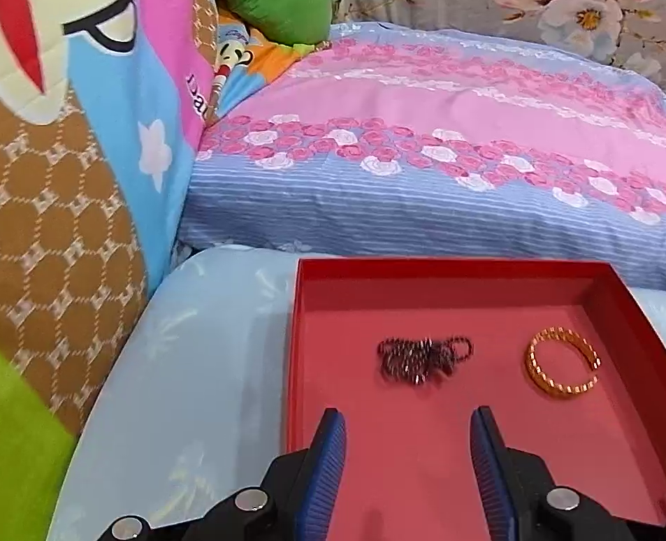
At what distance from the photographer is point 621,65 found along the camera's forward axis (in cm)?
87.0

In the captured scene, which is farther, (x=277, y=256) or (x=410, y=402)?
(x=277, y=256)

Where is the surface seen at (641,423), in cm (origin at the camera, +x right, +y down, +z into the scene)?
(20.9, 10.4, 22.6)

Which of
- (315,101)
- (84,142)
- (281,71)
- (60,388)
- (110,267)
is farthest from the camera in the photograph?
(281,71)

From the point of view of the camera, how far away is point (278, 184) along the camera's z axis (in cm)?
39.4

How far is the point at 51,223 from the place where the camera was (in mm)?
225

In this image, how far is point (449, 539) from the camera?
0.19 metres

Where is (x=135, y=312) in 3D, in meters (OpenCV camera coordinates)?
(-0.155, 0.029, 0.311)

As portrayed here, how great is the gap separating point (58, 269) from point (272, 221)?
0.21m

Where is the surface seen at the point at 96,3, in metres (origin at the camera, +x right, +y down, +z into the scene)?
(-0.179, -0.193, 0.232)

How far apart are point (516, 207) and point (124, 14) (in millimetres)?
378

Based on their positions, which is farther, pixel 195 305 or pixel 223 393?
pixel 195 305

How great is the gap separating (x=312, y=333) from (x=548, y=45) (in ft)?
3.40

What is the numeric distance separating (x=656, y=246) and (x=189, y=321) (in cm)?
44.1

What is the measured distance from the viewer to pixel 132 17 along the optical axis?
27.5 cm

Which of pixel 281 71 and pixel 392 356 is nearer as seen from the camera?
pixel 392 356

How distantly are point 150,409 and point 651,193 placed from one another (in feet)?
1.85

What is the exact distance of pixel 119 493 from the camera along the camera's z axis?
0.676ft

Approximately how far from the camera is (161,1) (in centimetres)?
33.9

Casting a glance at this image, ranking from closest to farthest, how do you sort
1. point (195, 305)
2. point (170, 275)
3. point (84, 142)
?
1. point (84, 142)
2. point (195, 305)
3. point (170, 275)

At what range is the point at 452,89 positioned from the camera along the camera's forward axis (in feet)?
2.05

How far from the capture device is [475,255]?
1.264ft

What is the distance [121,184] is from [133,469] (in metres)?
0.19
